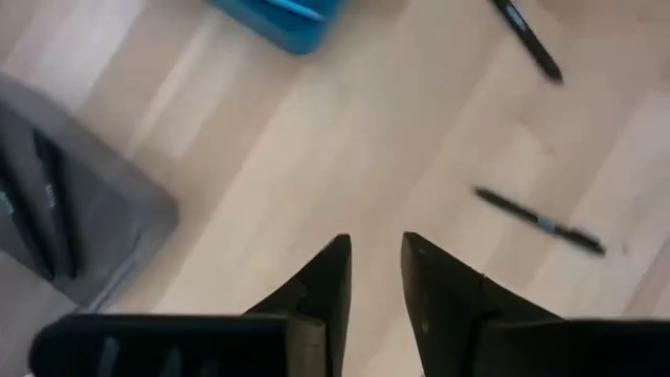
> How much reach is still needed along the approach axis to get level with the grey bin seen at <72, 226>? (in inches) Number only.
6.4
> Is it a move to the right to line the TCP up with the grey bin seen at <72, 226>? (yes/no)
No
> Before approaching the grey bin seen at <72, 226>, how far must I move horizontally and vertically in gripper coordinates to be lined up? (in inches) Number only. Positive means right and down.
[-9.4, 2.8]
